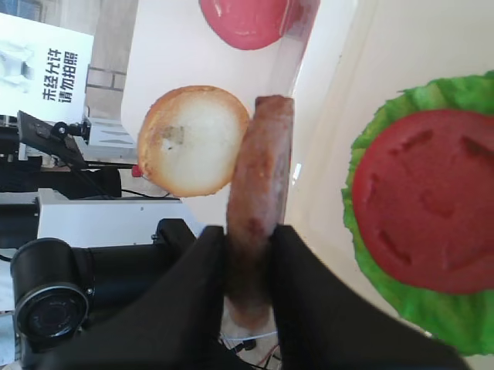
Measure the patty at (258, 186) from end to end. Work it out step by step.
Real span ≈ 7.5 cm
Edges: (239, 326), (272, 95)
Span in pixels = √((272 − 239)² + (326 − 95)²) = 233 px
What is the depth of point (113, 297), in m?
0.401
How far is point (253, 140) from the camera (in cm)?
11.6
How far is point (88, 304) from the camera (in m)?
0.377
